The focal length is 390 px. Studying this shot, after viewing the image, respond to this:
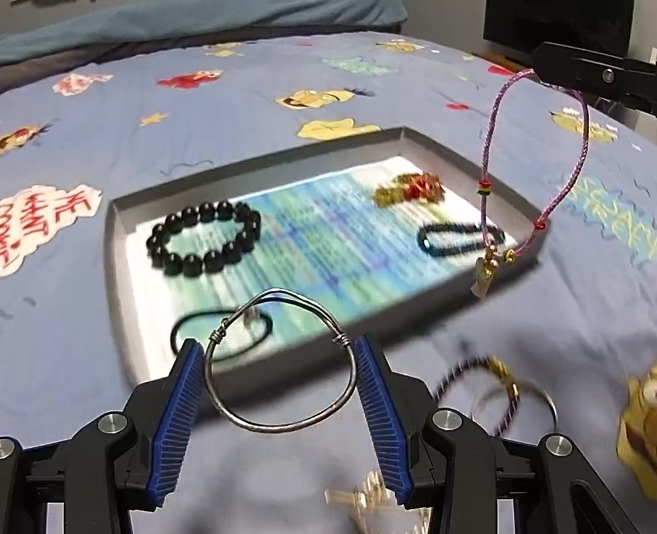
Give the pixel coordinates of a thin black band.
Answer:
[175,332]

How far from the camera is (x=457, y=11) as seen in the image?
1662mm

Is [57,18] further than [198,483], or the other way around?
[57,18]

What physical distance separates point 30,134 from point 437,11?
211.2cm

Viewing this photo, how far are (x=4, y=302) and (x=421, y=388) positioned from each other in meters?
0.297

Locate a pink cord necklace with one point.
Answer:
(572,167)

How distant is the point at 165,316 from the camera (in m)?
0.232

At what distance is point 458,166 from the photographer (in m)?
0.339

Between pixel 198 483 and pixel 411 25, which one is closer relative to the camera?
pixel 198 483

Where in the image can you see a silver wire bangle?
[282,422]

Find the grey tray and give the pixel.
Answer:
(119, 288)

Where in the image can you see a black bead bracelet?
[205,237]

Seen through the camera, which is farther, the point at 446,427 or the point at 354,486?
the point at 354,486

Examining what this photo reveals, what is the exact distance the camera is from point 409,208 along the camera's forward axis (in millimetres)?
332

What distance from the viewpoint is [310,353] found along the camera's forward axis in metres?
0.192

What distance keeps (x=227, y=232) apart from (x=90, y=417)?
176 millimetres

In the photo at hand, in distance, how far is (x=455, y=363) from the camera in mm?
212

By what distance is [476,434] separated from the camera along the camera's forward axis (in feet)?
0.238

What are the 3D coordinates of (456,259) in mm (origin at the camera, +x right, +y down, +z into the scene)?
(96, -5, 283)

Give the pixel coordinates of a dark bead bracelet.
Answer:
[454,237]

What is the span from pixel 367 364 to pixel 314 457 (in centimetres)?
9.4

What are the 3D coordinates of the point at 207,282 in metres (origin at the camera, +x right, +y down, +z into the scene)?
(-0.081, 0.011, 0.257)

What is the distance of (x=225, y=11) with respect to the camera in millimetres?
942
